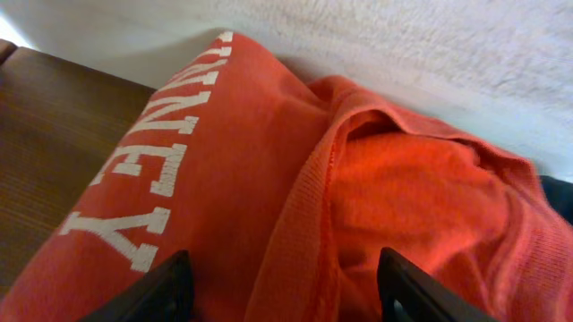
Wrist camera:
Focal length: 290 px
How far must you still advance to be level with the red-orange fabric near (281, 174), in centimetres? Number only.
2.9
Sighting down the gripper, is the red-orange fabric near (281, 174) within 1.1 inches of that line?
Yes.
